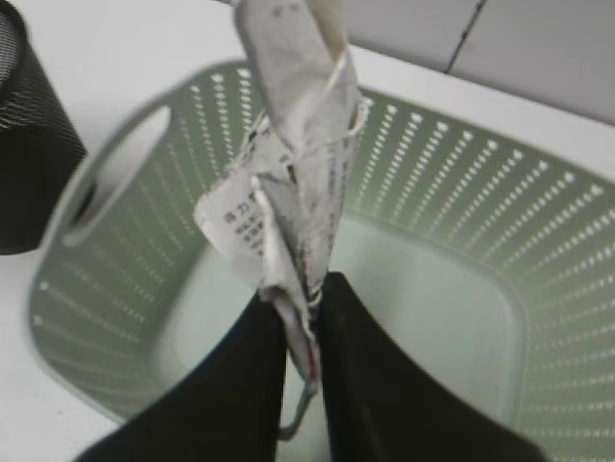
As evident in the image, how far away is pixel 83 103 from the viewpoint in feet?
0.949

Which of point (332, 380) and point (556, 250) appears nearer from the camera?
point (332, 380)

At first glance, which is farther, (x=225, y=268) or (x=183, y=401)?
(x=225, y=268)

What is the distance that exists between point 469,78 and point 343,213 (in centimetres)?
15.5

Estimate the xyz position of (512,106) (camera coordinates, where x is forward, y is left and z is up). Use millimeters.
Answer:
(325, -140, 85)

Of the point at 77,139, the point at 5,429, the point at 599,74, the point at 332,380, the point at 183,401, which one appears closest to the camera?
the point at 183,401

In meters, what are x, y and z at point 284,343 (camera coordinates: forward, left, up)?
(0.105, 0.005, -0.024)

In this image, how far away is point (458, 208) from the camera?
0.780ft

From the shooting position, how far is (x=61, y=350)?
6.05 inches

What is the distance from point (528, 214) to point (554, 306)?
0.146 feet

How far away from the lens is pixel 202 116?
20.9 centimetres

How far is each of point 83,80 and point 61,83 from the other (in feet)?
0.041

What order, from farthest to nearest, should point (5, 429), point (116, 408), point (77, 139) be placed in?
1. point (77, 139)
2. point (5, 429)
3. point (116, 408)

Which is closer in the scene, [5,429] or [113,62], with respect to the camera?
[5,429]

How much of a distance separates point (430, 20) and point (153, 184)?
0.219 m

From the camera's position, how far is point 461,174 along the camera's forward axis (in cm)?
21.9

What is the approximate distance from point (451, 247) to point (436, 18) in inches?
6.15

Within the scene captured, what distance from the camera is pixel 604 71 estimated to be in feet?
0.976

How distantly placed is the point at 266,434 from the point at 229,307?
0.181 meters

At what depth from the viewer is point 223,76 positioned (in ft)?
0.670

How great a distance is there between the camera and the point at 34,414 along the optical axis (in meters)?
0.213

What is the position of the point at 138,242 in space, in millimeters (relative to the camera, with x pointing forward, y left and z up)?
(197, 69, -5)

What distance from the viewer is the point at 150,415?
0.066 meters
